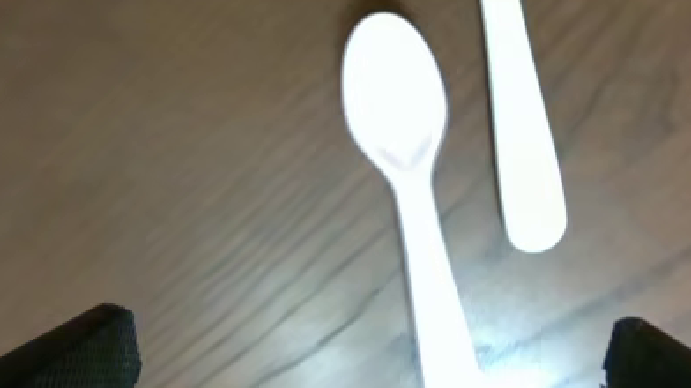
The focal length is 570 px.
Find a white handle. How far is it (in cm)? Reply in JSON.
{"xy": [531, 187], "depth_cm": 20.4}
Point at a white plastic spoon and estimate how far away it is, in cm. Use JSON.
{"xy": [393, 89], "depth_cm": 19.5}
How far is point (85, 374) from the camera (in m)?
0.081
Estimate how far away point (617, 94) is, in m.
0.199
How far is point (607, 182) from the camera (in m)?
0.206
